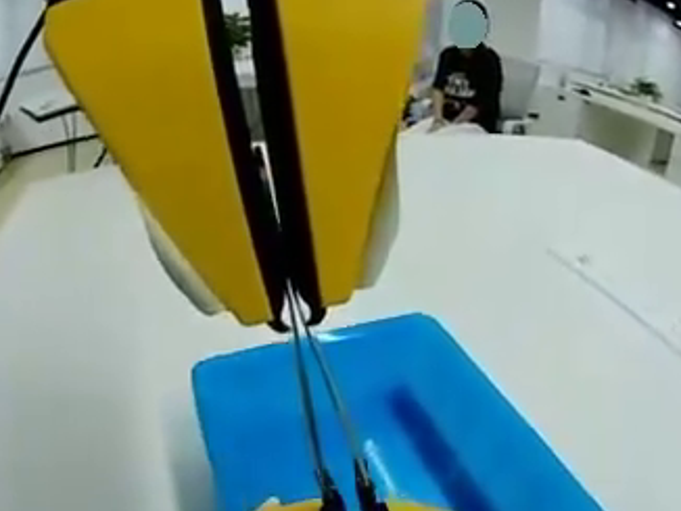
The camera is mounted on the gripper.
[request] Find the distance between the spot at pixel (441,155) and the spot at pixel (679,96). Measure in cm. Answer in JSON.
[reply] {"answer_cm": 642.1}
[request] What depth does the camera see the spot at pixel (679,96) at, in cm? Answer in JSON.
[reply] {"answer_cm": 461.2}
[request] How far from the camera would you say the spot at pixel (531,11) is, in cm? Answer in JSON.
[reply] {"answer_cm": 370.8}
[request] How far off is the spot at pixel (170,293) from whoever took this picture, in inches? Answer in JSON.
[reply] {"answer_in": 12.7}
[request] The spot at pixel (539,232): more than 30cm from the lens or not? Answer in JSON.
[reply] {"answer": true}
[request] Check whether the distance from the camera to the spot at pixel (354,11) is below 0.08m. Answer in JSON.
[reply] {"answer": true}
